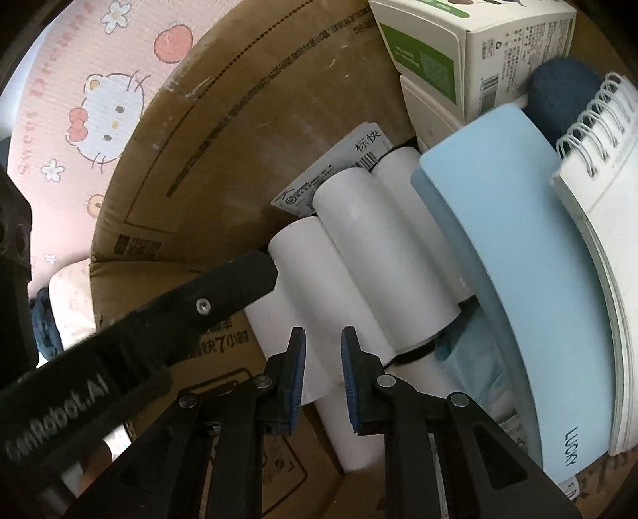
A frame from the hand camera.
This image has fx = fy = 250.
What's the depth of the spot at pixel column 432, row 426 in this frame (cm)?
6.4 centimeters
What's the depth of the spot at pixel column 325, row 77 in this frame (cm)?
13.4 centimeters
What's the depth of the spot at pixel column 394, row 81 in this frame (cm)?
15.9 centimeters
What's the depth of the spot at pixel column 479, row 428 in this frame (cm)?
5.2 centimeters
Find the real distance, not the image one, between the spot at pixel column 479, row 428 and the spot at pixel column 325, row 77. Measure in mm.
205 millimeters
